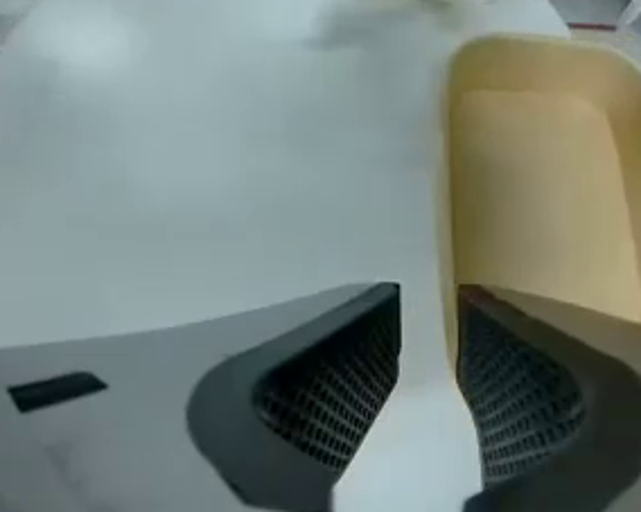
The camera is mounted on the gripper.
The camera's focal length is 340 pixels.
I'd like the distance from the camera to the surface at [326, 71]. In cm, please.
About 27.5 cm
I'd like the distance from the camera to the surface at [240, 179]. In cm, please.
About 28.3 cm
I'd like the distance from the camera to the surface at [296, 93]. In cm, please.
About 27.8 cm
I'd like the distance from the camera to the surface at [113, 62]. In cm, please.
About 32.2 cm
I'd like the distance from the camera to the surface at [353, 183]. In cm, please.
About 26.4 cm
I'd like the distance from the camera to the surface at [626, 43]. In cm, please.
About 76.9 cm
